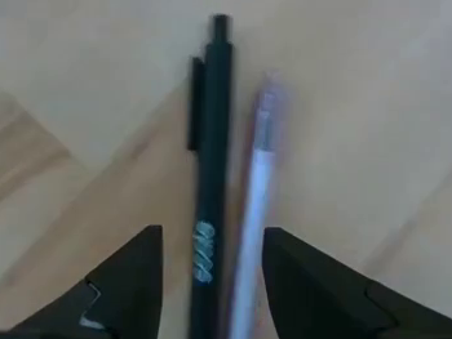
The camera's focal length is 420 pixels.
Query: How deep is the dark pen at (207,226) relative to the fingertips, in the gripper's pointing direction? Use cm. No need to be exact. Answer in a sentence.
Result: The dark pen at (207,226) lies ahead of the gripper tips, along the gripper axis, by 2 cm.
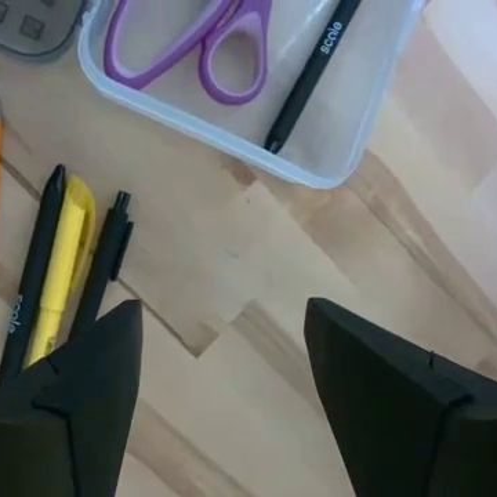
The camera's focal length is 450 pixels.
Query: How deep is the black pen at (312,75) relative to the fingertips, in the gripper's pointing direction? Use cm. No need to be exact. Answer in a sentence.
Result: The black pen at (312,75) lies ahead of the gripper tips, along the gripper axis, by 15 cm.
